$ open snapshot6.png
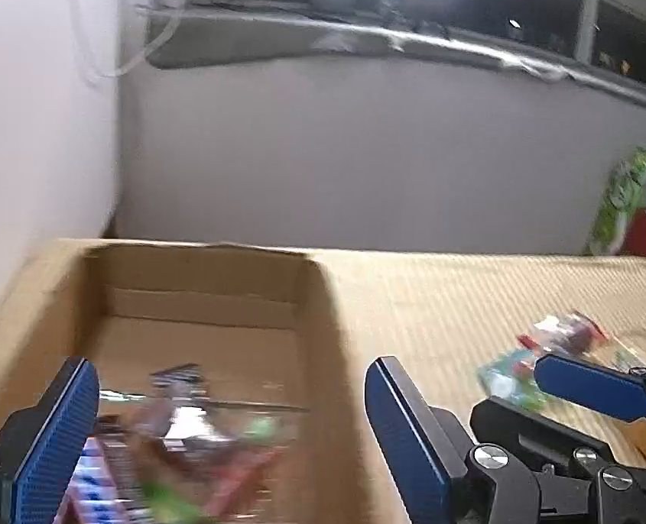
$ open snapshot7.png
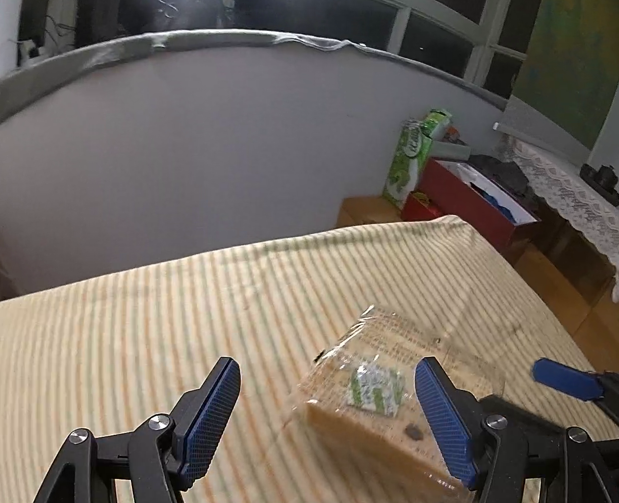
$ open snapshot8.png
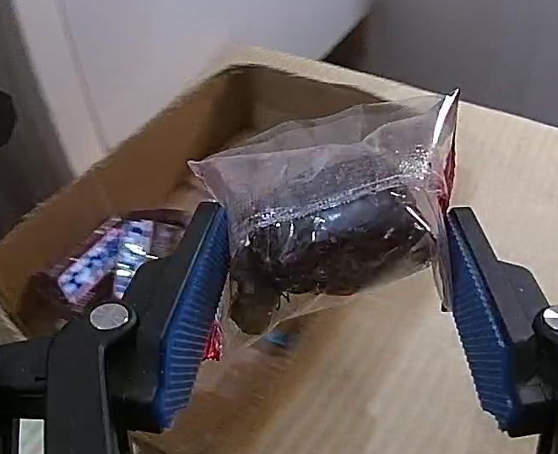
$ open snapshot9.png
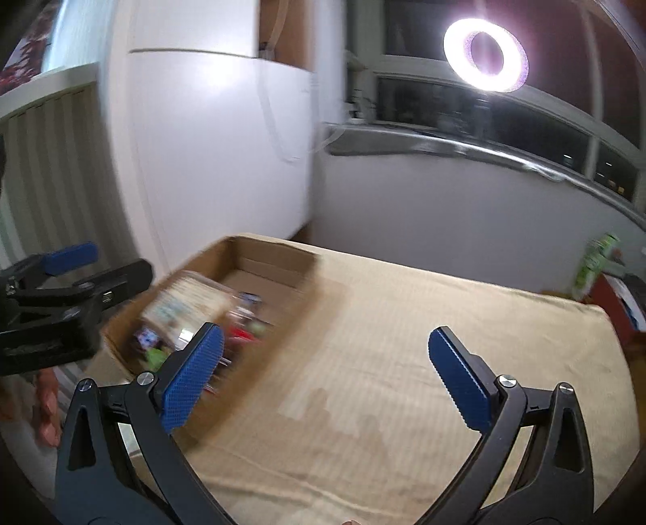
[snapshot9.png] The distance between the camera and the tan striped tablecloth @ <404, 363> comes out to 24.7cm.
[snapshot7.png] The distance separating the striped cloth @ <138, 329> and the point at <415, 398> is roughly 18.1cm.
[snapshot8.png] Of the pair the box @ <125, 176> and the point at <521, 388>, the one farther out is the box @ <125, 176>.
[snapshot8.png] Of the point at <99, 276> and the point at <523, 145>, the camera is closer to the point at <99, 276>.
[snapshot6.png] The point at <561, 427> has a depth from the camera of 14.2cm.
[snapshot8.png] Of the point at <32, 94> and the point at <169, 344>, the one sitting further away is the point at <32, 94>.
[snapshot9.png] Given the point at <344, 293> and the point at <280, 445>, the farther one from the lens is the point at <344, 293>.
